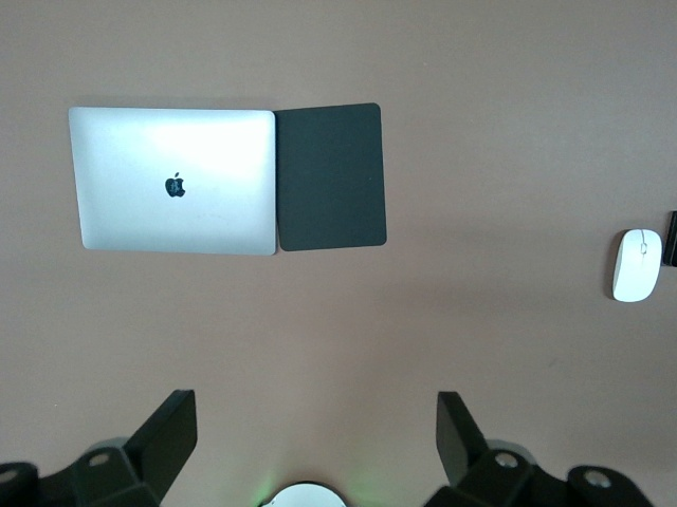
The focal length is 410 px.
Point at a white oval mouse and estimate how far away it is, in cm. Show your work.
Position in the image: (637, 265)
Edges: (631, 301), (644, 229)
Span in pixels = √((644 − 631)² + (301 − 229)²) = 73 px
Physical span ≈ 11.1 cm
Depth = focal length × physical span / span in pixels = 410 × 11.1 / 73 = 62.3 cm
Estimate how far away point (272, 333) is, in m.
0.664
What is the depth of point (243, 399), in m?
0.691
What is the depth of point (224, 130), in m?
0.587
